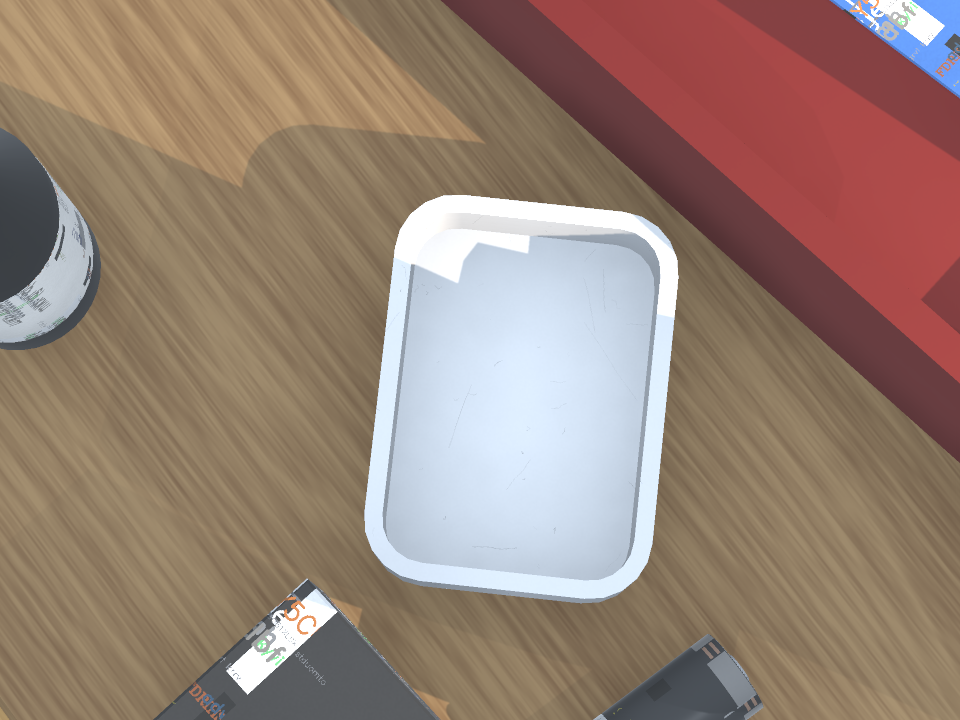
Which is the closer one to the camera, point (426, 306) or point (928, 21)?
point (928, 21)

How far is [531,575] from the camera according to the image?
26.69 inches

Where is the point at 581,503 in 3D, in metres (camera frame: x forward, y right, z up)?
(0.704, 0.030, -0.042)

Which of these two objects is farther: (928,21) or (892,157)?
(892,157)

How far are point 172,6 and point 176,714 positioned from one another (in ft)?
0.741

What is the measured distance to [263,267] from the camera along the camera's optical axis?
0.718 metres

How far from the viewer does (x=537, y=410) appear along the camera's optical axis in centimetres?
70.9

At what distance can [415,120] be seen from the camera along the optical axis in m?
0.725

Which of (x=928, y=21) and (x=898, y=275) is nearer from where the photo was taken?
(x=928, y=21)

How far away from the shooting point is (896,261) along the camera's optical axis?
71.5 centimetres

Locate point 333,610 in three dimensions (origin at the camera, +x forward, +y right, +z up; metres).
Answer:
(0.628, -0.038, -0.065)

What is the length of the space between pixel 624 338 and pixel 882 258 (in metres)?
0.080

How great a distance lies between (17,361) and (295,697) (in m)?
0.153

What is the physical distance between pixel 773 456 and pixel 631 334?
55mm

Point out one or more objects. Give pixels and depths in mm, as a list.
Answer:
- tray (522,399): 709 mm

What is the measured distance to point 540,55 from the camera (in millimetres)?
692

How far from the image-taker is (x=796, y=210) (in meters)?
0.644

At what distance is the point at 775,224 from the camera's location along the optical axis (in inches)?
25.49
